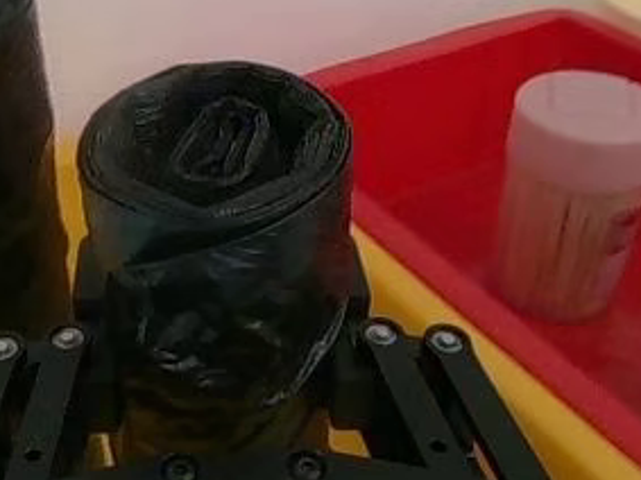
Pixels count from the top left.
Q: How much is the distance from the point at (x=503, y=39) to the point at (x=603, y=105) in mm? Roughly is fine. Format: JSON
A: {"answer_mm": 90}
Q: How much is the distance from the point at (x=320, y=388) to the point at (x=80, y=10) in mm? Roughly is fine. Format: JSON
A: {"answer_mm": 262}
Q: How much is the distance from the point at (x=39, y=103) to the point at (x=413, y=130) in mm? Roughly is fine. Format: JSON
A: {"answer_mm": 231}
